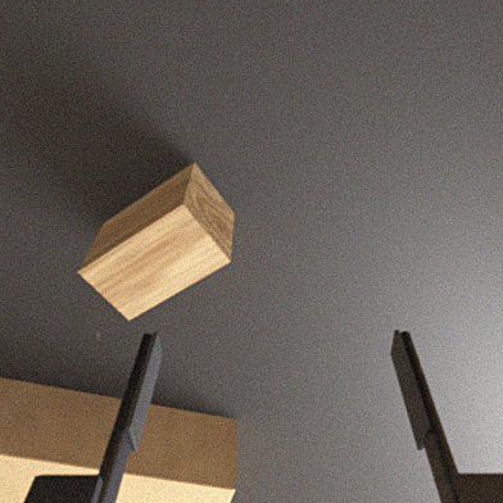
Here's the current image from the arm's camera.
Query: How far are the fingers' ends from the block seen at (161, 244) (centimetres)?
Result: ~8.1 cm
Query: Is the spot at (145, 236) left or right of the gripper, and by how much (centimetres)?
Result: Left 5.2 cm
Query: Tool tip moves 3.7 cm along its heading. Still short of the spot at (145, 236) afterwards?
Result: Yep
